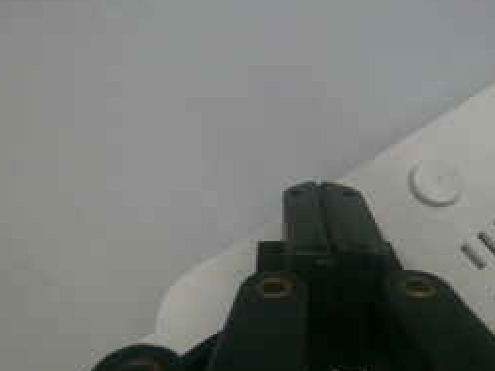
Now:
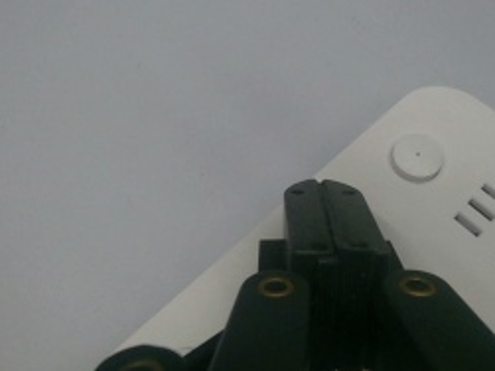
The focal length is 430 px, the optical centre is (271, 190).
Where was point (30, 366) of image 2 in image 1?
[263, 186]
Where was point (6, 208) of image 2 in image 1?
[236, 70]
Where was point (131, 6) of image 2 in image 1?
out of view
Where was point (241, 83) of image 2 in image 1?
[430, 3]
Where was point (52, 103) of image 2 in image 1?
out of view
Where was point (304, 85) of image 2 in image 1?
[485, 12]
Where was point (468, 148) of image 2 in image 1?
out of view
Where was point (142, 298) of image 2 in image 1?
[352, 152]
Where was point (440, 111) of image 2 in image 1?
out of view
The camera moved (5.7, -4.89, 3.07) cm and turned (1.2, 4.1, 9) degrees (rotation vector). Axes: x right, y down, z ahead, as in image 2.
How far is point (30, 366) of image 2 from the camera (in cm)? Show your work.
In image 1: (263, 186)
Lens distortion: small
Corrected for the turn = (263, 186) rotated by (-1.2, -4.1, -9) degrees = (232, 199)
Parallax in x = 232 - 30 = 202 px
Pixels from centre = 232 - 271 = -39 px
Depth = (focal length * move right - pixels from centre * move ahead) / parallax = (430 * 5.7 - (-39) * 3.07) / 202 = (2451 - (-119.73)) / 202 = 2570.73 / 202 = 12.7 cm
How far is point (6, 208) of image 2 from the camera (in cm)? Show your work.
In image 1: (236, 70)
Lens distortion: small
Corrected for the turn = (236, 70) rotated by (-1.2, -4.1, -9) degrees = (187, 88)
Parallax in x = 187 - 6 = 181 px
Pixels from centre = 187 - 271 = -84 px
Depth = (focal length * move right - pixels from centre * move ahead) / parallax = (430 * 5.7 - (-84) * 3.07) / 181 = (2451 - (-257.88)) / 181 = 2708.88 / 181 = 15.0 cm
